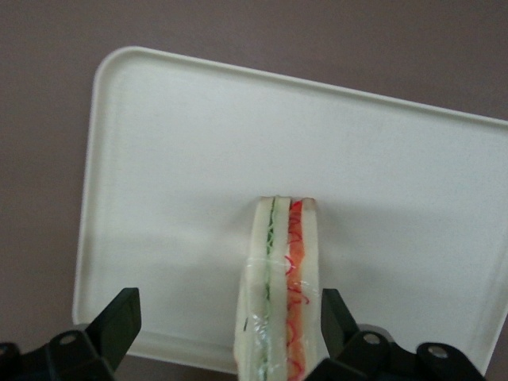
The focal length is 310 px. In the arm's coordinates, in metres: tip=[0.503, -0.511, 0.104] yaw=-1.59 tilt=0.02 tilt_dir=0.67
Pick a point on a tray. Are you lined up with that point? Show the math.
Tray: pixel (175, 175)
Where the gripper would land: (243, 236)
Offset right in the picture ≈ -0.057 m
Offset up in the picture ≈ 0.054 m
Picture right, in the arm's axes = (cos(yaw), sin(yaw)) = (cos(-1.59), sin(-1.59)) = (-0.019, -1.000)
Picture up, in the arm's axes = (-sin(yaw), cos(yaw)) = (1.000, -0.019)
Move = offset right × picture right + offset up × picture up = -0.057 × (-0.019, -1.000) + 0.054 × (1.000, -0.019) = (0.055, 0.056) m
Goal = tip + move = (0.503, -0.511) + (0.055, 0.056) = (0.558, -0.455) m
Length of the move = √(0.055² + 0.056²) = 0.078 m
Lined up (within 0.02 m)? 0.078 ≥ 0.02, so no
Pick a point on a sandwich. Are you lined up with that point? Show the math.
Sandwich: pixel (279, 293)
Where the gripper would land: (243, 236)
Offset right in the picture ≈ 0.026 m
Offset up in the picture ≈ -0.011 m
Picture right, in the arm's axes = (cos(yaw), sin(yaw)) = (cos(-1.59), sin(-1.59)) = (-0.019, -1.000)
Picture up, in the arm's axes = (-sin(yaw), cos(yaw)) = (1.000, -0.019)
Move = offset right × picture right + offset up × picture up = 0.026 × (-0.019, -1.000) + (-0.011) × (1.000, -0.019) = (-0.011, -0.026) m
Goal = tip + move = (0.503, -0.511) + (-0.011, -0.026) = (0.492, -0.537) m
Length of the move = √((-0.011)² + (-0.026)²) = 0.028 m
Lined up (within 0.02 m)? 0.028 ≥ 0.02, so no
